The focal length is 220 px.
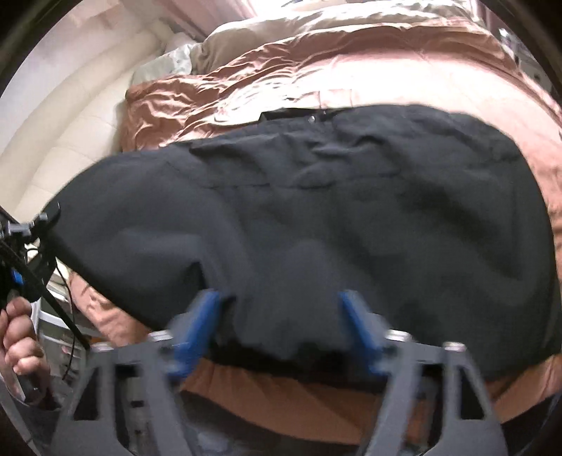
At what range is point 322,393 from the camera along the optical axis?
0.192m

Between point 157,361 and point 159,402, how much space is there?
0.74 inches

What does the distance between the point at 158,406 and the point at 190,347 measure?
3.1cm

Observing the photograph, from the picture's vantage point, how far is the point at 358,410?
0.166 meters

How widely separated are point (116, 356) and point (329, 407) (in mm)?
222

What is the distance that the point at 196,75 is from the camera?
0.877m

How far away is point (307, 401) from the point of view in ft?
0.634

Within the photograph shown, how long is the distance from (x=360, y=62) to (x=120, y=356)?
81.6cm

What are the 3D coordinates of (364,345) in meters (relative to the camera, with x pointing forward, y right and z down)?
(0.072, 0.034, 0.041)

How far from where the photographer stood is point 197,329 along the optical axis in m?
0.080

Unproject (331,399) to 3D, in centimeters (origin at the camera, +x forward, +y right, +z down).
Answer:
(18.5, 6.0, 17.6)

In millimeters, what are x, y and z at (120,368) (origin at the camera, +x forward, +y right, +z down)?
(52, -56, 46)

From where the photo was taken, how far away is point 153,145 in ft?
2.642

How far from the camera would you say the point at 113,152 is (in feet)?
2.590

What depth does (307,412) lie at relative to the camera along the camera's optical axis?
18.5 centimetres

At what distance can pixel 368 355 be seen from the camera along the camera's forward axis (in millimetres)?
67
